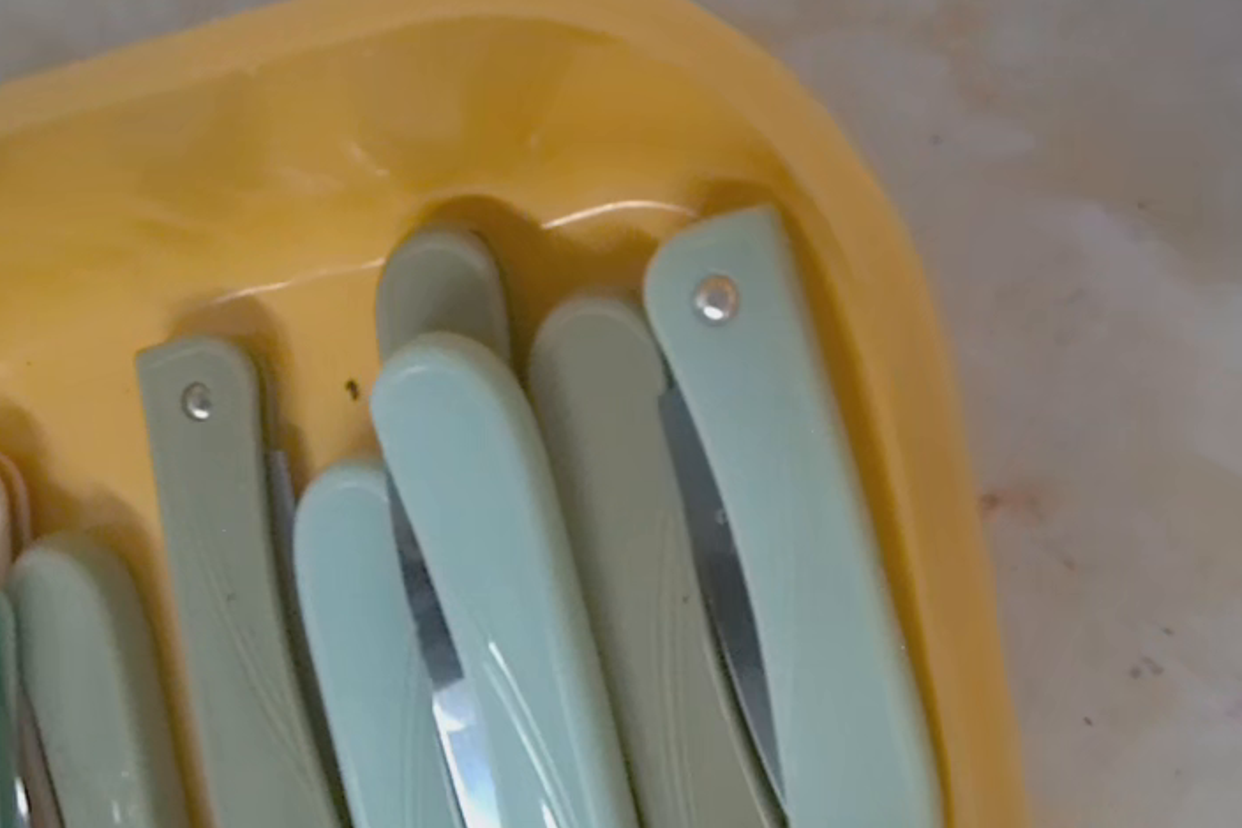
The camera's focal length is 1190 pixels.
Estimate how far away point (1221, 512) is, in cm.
16.6
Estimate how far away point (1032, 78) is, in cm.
16.9
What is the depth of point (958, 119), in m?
0.172
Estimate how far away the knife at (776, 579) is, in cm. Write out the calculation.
True size ≈ 2.6 cm
Opposite edges: (712, 597), (879, 551)
Size in the image = √((879 − 712)² + (597 − 551)²) = 173 px
Distance from the camera = focal length × true size / size in the image = 1190 × 2.6 / 173 = 17.9 cm
